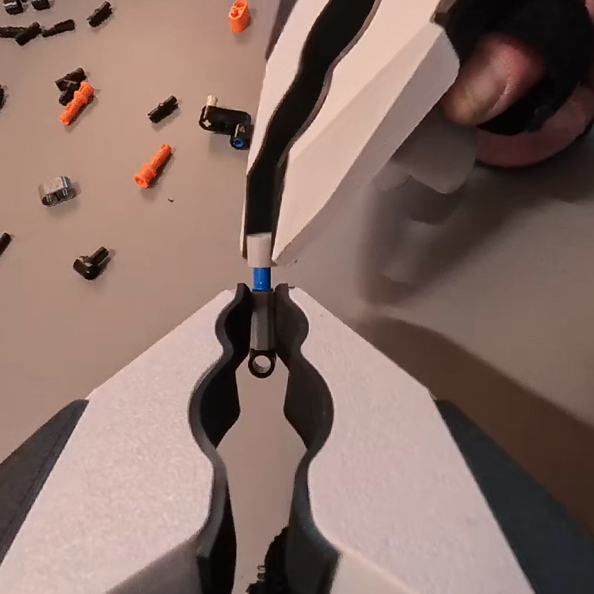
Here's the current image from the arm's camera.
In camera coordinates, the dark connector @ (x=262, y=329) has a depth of 142mm.
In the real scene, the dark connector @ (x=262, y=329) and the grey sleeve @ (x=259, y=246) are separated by 22mm, point to point.
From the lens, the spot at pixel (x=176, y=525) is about 69mm away.
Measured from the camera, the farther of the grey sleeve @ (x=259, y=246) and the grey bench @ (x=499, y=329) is the grey bench.
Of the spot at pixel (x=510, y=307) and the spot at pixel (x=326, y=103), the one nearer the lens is the spot at pixel (x=326, y=103).
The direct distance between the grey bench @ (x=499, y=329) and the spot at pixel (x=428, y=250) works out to 42mm.
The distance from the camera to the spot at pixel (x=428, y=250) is 229mm.
